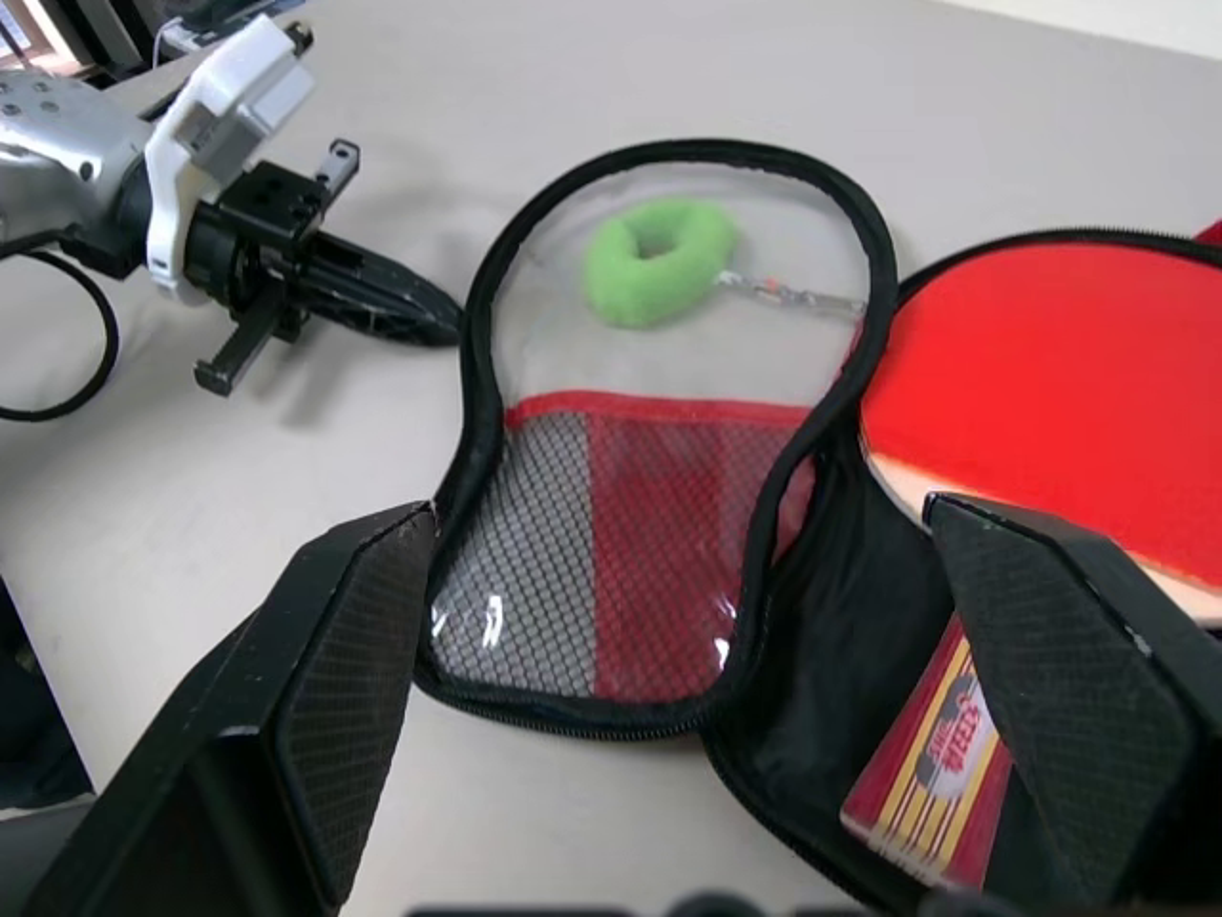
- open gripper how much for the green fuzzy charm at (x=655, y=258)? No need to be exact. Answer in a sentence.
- I'd say 76 millimeters.
